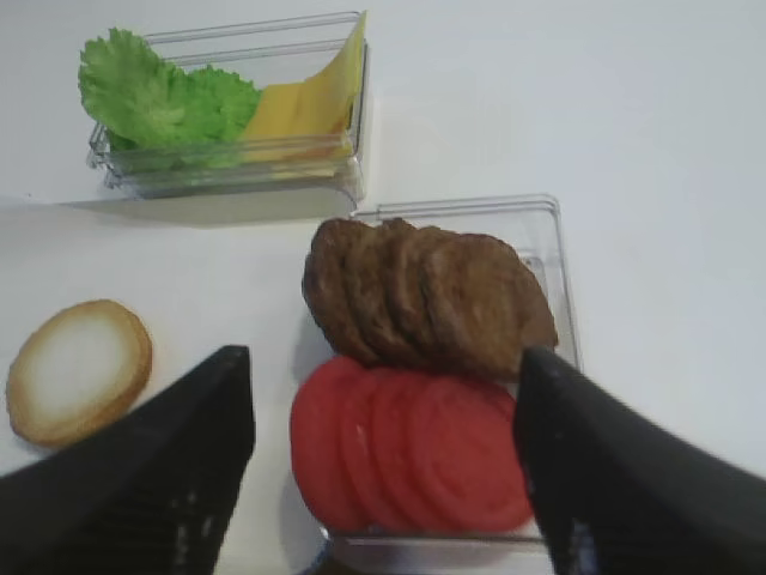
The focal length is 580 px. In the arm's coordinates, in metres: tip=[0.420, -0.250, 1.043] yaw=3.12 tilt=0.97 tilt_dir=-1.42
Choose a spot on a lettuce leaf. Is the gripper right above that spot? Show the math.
Lettuce leaf: at (162, 101)
Where the gripper would land: (474, 531)
Gap right in the image ≈ -0.218 m
Gap up in the image ≈ 0.314 m
Image right, in the arm's axes = (cos(yaw), sin(yaw)) = (cos(3.12), sin(3.12)) = (-1.000, 0.022)
Image up, in the arm's axes = (-sin(yaw), cos(yaw)) = (-0.022, -1.000)
Move = gap right * image right + gap up * image up = -0.218 * (-1.000, 0.022) + 0.314 * (-0.022, -1.000) = (0.211, -0.319) m
New position = tip + move = (0.420, -0.250) + (0.211, -0.319) = (0.631, -0.569) m
Length of the move = sqrt(0.211^2 + (-0.319)^2) = 0.382 m
Lined up (within 0.02 m)? 0.382 >= 0.02, so no
